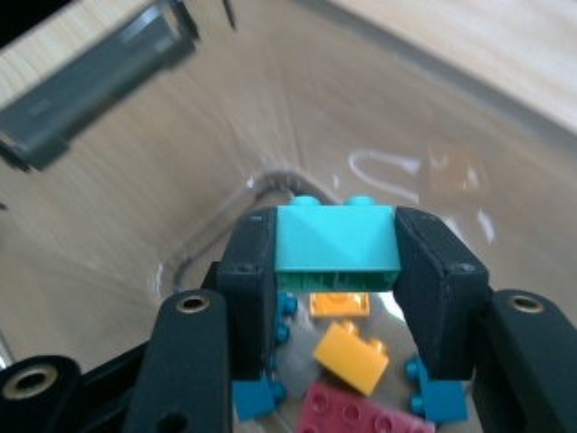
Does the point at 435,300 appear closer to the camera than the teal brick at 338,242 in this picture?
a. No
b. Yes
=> b
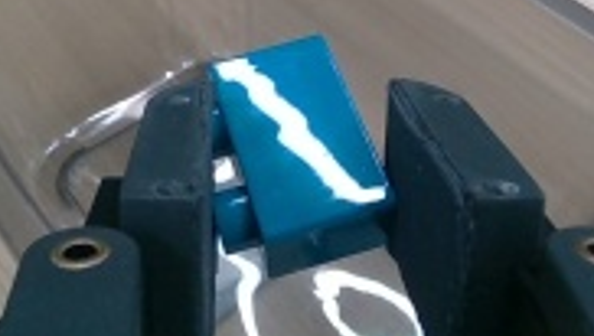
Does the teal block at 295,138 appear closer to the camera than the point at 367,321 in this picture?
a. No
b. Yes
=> b
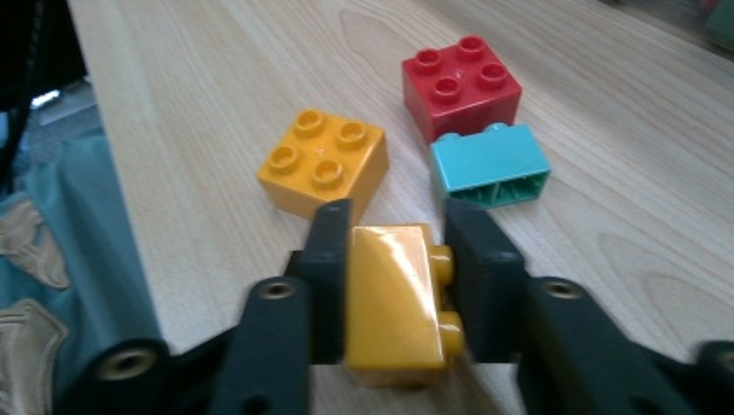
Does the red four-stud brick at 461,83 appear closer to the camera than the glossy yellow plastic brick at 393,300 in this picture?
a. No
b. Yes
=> a
